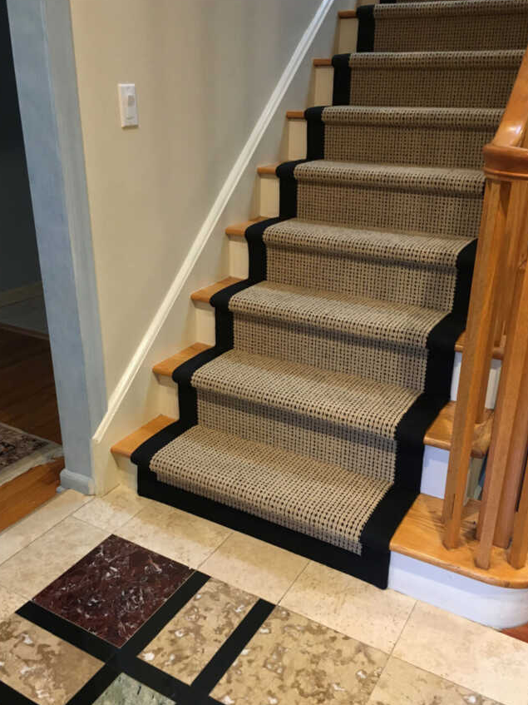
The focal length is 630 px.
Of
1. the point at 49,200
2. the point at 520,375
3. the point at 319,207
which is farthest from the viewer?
the point at 319,207

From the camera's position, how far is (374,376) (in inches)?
79.1

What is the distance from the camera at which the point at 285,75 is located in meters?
2.57

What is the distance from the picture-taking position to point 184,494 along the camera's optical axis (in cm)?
196

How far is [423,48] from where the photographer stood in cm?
271

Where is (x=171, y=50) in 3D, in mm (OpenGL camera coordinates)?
(-286, 937, -1962)

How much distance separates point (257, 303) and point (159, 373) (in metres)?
0.41

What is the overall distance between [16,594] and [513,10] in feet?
8.77

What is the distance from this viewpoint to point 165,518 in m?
1.95

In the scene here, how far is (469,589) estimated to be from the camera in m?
1.56

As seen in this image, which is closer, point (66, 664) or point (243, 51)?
point (66, 664)

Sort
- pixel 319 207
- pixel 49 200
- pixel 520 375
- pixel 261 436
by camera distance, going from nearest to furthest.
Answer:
pixel 520 375 < pixel 49 200 < pixel 261 436 < pixel 319 207

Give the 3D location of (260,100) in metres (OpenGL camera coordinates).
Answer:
(-0.01, 0.98, -2.46)

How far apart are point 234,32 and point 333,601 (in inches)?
74.3

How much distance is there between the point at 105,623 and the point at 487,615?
3.15ft

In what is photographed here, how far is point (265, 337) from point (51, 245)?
0.77m

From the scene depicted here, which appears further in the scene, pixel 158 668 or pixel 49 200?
pixel 49 200

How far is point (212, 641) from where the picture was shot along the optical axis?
5.01 feet

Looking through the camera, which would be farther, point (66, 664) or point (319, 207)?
point (319, 207)

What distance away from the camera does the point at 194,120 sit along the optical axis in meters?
2.12

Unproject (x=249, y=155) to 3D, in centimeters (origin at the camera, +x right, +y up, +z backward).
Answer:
(-5, 76, -242)

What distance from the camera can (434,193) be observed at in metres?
2.16

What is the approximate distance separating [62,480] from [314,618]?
97cm
